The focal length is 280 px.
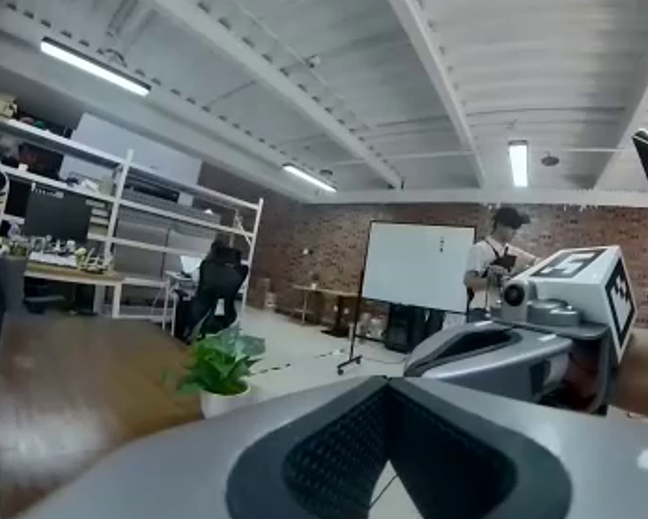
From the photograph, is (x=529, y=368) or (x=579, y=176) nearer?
(x=529, y=368)

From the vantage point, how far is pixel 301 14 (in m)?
1.749

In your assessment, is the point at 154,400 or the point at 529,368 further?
the point at 154,400

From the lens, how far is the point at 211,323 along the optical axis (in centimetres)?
274.6

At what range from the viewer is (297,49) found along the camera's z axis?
215.6cm

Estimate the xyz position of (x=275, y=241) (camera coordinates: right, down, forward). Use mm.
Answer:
(-1023, -366, 6027)

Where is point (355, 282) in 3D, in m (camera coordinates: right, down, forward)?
(0.538, 0.407, 4.869)

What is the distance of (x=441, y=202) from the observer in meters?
4.122

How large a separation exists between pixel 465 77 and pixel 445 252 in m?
1.697

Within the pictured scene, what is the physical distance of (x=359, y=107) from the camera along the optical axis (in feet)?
9.447

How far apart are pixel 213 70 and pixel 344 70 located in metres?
1.430

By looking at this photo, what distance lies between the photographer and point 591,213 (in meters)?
2.755

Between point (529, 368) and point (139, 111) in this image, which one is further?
point (139, 111)

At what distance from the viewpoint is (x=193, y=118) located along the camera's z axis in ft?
11.297

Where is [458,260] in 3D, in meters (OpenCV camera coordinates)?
(1.315, 0.021, 2.583)

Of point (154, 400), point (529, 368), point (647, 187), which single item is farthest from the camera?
point (647, 187)

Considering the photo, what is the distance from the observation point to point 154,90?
3010 mm

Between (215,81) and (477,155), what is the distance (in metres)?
3.178

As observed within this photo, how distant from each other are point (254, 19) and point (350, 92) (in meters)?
1.168

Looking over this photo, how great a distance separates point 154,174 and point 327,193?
3085 millimetres

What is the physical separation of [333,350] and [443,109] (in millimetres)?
3230

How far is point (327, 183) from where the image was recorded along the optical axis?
453.6 centimetres

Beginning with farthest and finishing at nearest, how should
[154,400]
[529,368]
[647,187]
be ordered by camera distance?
[647,187] → [154,400] → [529,368]
